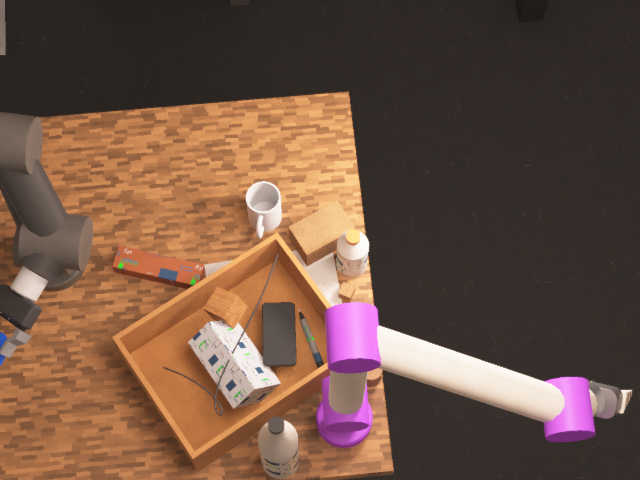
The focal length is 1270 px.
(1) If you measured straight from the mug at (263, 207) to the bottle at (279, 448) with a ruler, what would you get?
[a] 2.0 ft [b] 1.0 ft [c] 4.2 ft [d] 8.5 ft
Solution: [a]
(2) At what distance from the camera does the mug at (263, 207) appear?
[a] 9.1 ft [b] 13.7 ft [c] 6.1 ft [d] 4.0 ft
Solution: [a]
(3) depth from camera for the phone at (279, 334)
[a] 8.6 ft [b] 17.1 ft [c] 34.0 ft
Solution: [a]
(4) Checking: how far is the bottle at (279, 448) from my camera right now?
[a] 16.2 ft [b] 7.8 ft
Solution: [b]
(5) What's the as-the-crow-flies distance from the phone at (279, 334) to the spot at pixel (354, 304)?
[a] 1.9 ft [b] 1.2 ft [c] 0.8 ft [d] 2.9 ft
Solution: [a]
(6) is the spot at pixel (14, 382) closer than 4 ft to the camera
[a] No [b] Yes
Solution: [a]
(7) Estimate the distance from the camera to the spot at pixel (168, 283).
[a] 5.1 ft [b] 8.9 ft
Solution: [b]
